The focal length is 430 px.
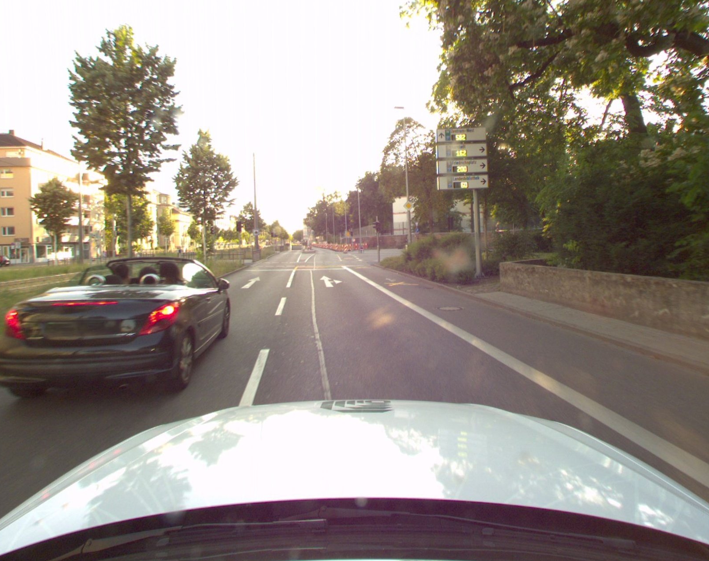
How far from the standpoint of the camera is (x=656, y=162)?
30.4 ft

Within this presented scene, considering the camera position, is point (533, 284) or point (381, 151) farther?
point (381, 151)

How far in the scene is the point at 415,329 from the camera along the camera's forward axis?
7.61m

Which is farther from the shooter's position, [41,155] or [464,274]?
[41,155]

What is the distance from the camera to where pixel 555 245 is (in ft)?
36.6

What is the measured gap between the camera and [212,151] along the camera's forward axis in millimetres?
20974

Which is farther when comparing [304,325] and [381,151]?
[381,151]

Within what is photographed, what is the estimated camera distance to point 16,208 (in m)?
60.5

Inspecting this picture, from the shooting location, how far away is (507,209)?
3165 cm

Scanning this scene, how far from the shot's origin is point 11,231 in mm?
60571

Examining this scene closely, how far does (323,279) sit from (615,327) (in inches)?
502

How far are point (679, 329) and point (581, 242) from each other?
12.3 feet

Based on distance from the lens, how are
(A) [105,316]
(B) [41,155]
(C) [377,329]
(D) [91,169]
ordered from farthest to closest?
1. (B) [41,155]
2. (D) [91,169]
3. (C) [377,329]
4. (A) [105,316]

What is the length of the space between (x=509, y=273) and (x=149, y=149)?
1034 cm

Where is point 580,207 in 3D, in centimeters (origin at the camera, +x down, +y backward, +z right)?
(-164, -971, 514)

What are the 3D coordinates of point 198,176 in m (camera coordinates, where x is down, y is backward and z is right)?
(-5.23, -21.42, -7.95)

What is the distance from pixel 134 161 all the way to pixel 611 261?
40.9 feet

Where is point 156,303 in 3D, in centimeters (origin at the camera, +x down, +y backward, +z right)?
(21, -409, -188)

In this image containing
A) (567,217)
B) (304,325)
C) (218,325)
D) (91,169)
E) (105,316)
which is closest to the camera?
(105,316)

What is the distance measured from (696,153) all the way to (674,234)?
2132 mm

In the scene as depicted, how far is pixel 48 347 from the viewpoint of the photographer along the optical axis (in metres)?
3.84

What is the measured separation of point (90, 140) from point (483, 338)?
1108 cm

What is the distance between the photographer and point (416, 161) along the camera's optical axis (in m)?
27.8
